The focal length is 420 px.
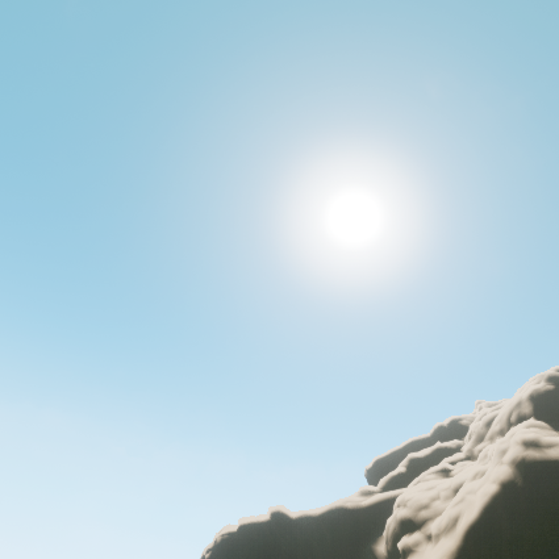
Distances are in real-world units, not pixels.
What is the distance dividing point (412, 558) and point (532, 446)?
11297 millimetres

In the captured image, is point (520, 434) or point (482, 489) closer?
point (482, 489)

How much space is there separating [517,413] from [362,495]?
1616cm

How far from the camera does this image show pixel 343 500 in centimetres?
4177

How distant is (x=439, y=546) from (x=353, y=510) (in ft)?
43.8

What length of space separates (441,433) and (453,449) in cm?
662

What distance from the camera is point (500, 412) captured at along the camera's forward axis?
143ft

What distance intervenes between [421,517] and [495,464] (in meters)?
6.80

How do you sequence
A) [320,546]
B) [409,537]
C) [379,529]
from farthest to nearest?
[320,546]
[379,529]
[409,537]

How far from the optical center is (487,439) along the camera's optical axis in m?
42.7

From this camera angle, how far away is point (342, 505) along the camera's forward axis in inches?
1613

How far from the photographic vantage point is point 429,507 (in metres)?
34.1

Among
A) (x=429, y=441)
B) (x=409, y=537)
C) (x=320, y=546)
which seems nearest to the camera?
(x=409, y=537)

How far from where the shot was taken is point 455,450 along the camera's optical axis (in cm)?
4784

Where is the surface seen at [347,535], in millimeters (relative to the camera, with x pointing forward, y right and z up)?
(39215, 5846, -23523)

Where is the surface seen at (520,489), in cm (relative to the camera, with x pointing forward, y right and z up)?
(2849, 1478, -1332)

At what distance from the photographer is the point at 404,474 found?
4519 centimetres

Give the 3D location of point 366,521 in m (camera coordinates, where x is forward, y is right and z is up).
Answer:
(39.59, 7.54, -22.27)

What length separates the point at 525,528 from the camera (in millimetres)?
26902

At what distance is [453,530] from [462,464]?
14.3 meters

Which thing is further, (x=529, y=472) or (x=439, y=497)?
(x=439, y=497)

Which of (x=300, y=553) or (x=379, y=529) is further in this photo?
(x=300, y=553)

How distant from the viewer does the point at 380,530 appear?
38.2 m
